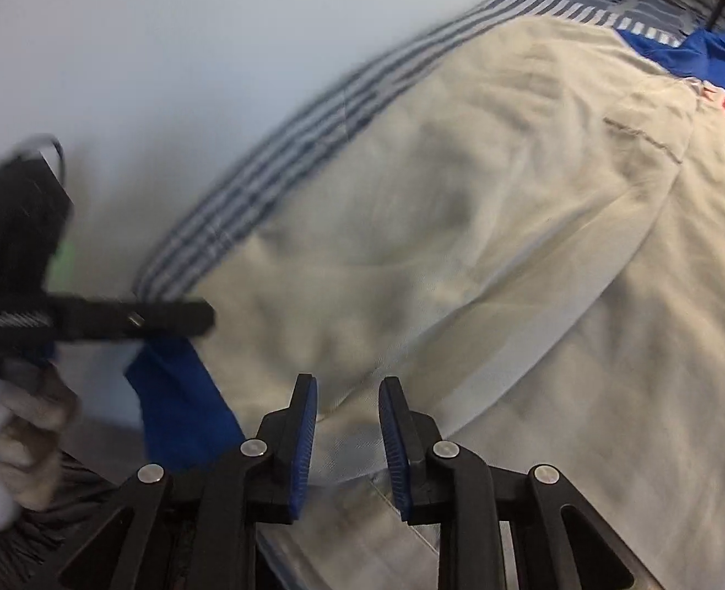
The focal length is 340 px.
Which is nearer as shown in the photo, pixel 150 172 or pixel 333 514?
pixel 333 514

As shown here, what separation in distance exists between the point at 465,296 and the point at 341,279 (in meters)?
0.069

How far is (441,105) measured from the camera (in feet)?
0.743

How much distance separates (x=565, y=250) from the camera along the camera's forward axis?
150 mm

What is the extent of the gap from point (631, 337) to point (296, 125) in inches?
11.30

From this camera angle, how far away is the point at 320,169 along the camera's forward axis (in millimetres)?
232

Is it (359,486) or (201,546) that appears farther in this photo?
(359,486)

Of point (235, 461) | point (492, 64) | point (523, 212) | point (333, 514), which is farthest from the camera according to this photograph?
point (492, 64)

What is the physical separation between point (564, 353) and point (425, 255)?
3.49 inches

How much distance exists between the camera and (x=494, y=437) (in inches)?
5.29

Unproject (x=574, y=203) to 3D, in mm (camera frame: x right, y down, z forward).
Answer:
(125, -52, 164)

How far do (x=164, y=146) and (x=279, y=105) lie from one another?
0.390ft

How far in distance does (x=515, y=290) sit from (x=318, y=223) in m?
0.126

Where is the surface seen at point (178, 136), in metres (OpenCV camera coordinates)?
(-0.177, -0.154, 0.267)

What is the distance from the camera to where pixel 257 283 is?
20.4cm

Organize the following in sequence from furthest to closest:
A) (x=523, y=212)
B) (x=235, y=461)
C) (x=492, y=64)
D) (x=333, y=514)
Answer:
(x=492, y=64), (x=523, y=212), (x=333, y=514), (x=235, y=461)

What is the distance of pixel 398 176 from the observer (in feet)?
0.687

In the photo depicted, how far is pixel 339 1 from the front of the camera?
0.298 metres

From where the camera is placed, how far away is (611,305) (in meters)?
0.139

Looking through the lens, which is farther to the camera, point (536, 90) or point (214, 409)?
point (536, 90)

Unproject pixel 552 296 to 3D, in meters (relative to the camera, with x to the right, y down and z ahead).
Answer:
(0.089, 0.001, 0.140)

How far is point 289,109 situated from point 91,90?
207 mm

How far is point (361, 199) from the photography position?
21.1 centimetres
